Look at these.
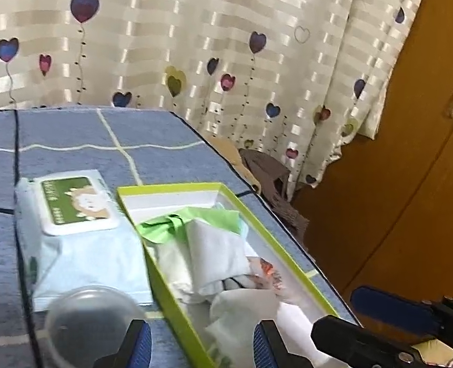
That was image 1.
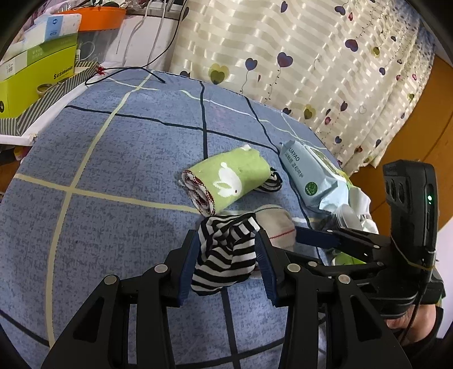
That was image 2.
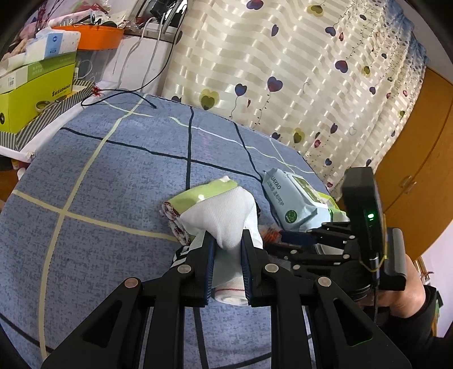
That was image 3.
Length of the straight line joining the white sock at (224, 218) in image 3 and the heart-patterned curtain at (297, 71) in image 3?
My estimate is 27.4 inches.
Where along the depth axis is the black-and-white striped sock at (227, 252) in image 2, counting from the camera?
The depth is 5.4 inches.
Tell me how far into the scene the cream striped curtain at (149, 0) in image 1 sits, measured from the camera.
Close to 22.9 inches.
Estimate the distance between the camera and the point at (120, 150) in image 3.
Close to 9.7 inches.
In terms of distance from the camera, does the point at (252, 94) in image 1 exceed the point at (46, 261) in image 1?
Yep.
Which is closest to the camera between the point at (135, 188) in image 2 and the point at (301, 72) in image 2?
That would be the point at (135, 188) in image 2.
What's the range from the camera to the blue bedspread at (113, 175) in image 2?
It's roughly 6.5 inches from the lens.
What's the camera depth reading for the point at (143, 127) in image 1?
About 23.4 inches.
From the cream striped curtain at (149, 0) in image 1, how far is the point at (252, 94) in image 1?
Around 17.2 inches, point to point.
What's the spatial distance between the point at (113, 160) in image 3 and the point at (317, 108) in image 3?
They're about 31.6 inches apart.
